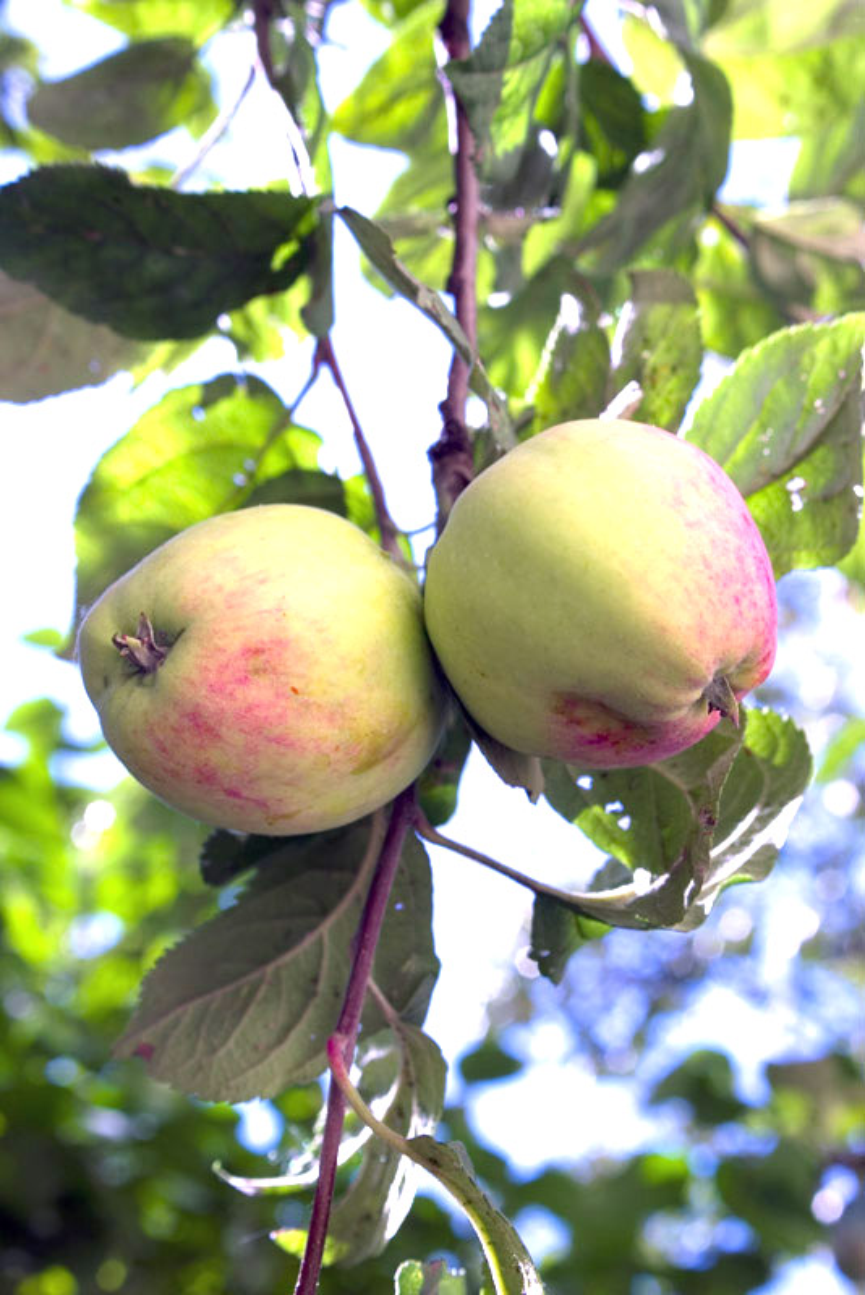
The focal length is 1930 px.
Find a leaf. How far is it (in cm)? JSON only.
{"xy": [282, 970], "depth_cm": 41.5}
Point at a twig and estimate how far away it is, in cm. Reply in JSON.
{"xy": [363, 454], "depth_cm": 43.6}
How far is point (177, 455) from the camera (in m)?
0.460
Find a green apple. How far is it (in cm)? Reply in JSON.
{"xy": [266, 672], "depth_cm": 34.8}
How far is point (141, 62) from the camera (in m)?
0.550
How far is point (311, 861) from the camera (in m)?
0.418
